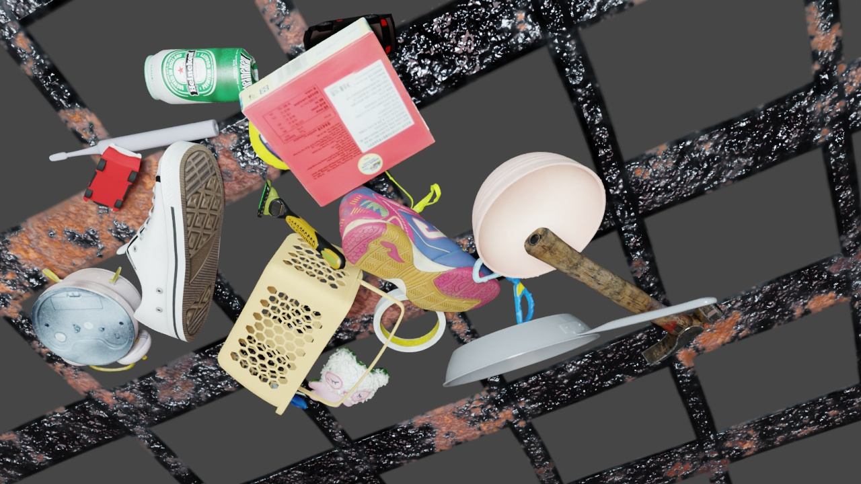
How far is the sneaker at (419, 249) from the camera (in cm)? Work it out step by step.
Edges: (340, 200), (493, 300)
Physical span across the line of sight ≈ 21.4 cm
Span in the image = sqrt((493 - 340)^2 + (300 - 200)^2) = 183 px
Focal length ≈ 620 px
Distance from the camera = focal length * physical span / span in the image = 620 * 21.4 / 183 = 72.5 cm
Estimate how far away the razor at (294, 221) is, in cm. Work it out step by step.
Edges: (263, 190), (342, 268)
Physical span across the line of sight ≈ 12.5 cm
Span in the image = sqrt((342 - 263)^2 + (268 - 190)^2) = 111 px
Distance from the camera = focal length * physical span / span in the image = 620 * 12.5 / 111 = 69.8 cm
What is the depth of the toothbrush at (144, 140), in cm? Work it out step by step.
Edges: (48, 158), (219, 127)
Physical span across the line of sight ≈ 18.8 cm
Span in the image = sqrt((219 - 48)^2 + (158 - 127)^2) = 174 px
Distance from the camera = focal length * physical span / span in the image = 620 * 18.8 / 174 = 67.0 cm
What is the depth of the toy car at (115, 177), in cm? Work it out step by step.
Edges: (125, 149), (101, 204)
Physical span across the line of sight ≈ 6.7 cm
Span in the image = sqrt((125 - 101)^2 + (204 - 149)^2) = 60 px
Distance from the camera = focal length * physical span / span in the image = 620 * 6.7 / 60 = 69.2 cm
